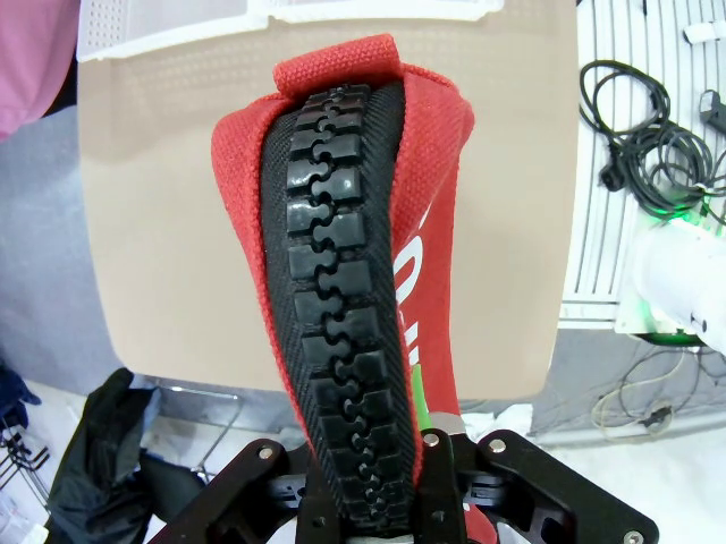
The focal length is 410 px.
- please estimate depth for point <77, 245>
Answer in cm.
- 152 cm
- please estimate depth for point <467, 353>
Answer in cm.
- 47 cm
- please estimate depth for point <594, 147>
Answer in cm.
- 49 cm
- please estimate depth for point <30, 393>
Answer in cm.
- 195 cm
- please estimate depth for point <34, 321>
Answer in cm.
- 172 cm
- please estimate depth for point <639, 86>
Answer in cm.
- 45 cm
